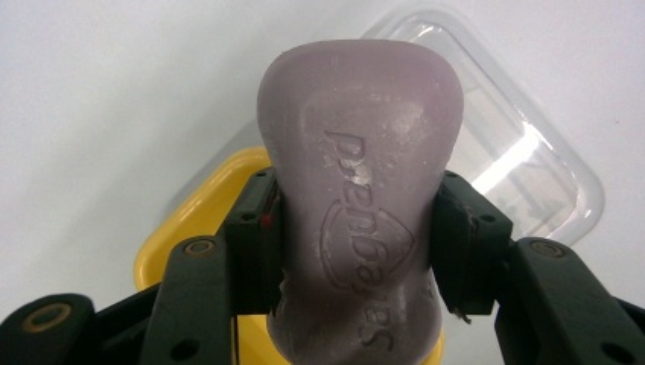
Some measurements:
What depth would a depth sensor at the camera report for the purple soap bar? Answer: It's roughly 7.9 cm from the lens.
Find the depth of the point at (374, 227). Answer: Depth: 7.9 cm.
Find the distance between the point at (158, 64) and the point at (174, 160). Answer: About 5.1 cm, straight-line.
